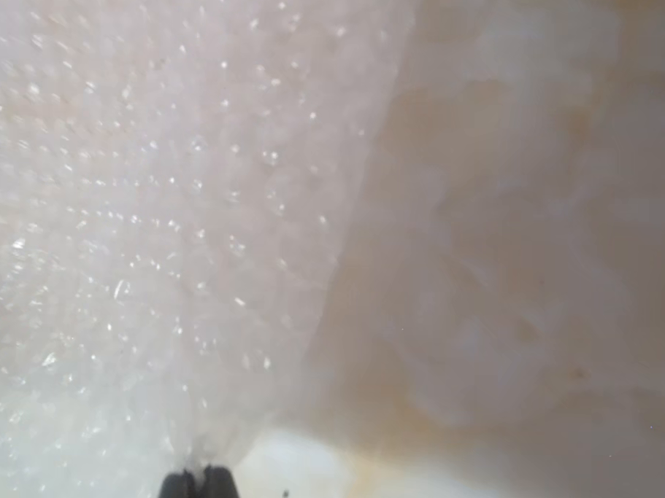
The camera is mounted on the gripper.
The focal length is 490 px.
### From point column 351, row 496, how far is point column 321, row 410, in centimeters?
~2.0 centimetres

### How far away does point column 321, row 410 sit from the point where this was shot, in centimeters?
~13.2 centimetres

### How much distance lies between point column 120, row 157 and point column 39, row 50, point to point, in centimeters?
~5.5 centimetres

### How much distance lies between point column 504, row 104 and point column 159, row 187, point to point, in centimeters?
~8.9 centimetres

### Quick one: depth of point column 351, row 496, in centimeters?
~12.9 centimetres

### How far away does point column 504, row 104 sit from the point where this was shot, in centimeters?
~12.8 centimetres

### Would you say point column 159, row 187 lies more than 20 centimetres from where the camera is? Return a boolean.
false

